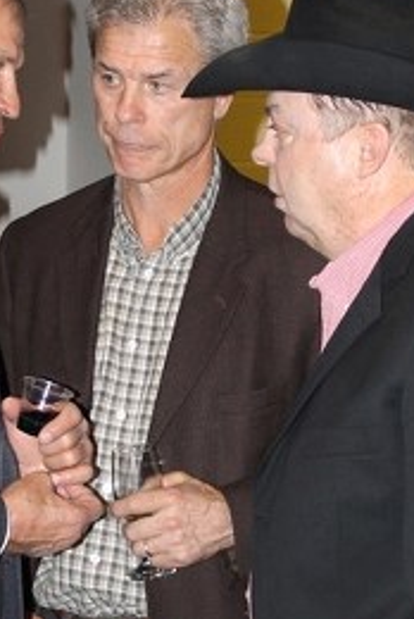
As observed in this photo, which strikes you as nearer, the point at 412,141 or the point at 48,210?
the point at 412,141

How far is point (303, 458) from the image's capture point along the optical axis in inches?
69.1

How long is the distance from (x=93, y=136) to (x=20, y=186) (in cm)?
28

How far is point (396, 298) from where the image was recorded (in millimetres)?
1725

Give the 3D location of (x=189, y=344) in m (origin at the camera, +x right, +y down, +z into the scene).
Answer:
(-0.02, 0.05, 2.34)

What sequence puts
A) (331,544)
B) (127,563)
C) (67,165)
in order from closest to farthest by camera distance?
(331,544)
(127,563)
(67,165)

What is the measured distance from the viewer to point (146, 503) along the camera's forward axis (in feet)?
6.88

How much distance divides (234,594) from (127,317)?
1.33 feet

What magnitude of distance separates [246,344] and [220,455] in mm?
156

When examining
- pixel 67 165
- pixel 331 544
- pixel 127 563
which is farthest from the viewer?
pixel 67 165

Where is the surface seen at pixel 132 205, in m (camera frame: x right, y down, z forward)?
(-0.11, -0.15, 2.46)

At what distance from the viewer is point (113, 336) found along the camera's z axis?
7.92 ft

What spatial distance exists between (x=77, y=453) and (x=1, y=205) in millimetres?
3391

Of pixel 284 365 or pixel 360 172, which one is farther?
pixel 284 365

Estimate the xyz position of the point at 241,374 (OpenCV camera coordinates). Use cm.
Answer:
(5, 9, 234)

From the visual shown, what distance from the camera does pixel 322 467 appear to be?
1.74 meters

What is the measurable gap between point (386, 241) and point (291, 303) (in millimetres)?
585

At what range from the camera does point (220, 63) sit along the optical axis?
1.96m

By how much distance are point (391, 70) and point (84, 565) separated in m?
0.88

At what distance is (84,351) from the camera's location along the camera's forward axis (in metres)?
2.42

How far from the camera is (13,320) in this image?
2546 millimetres

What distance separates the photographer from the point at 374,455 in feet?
5.61

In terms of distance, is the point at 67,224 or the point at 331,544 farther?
the point at 67,224
